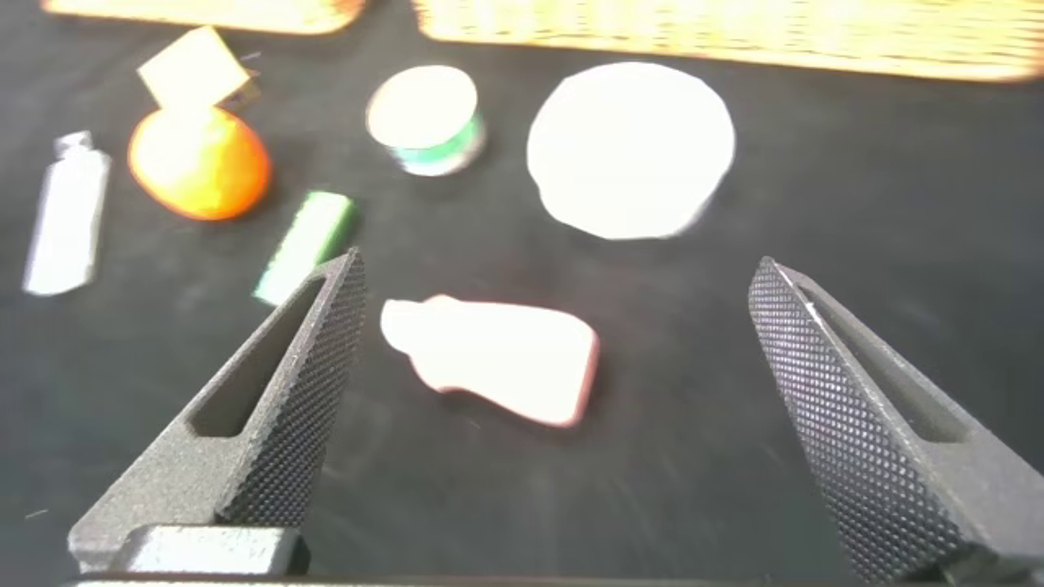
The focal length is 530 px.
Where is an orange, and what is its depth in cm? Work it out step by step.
Pixel: (198, 157)
Opposite edges: (199, 110), (199, 219)
Size in the image = 219 - 110 = 109 px
Actual size ≈ 7.2 cm
Depth = focal length * actual size / size in the image = 530 * 7.2 / 109 = 35.0 cm
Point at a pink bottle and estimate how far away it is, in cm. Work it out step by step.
Pixel: (506, 351)
Opposite edges: (475, 391), (498, 303)
Size in the image = sqrt((498 - 475)^2 + (391 - 303)^2) = 91 px
Actual size ≈ 4.9 cm
Depth = focal length * actual size / size in the image = 530 * 4.9 / 91 = 28.5 cm
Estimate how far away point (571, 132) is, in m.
0.308
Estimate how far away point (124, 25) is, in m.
0.546
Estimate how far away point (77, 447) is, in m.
0.343
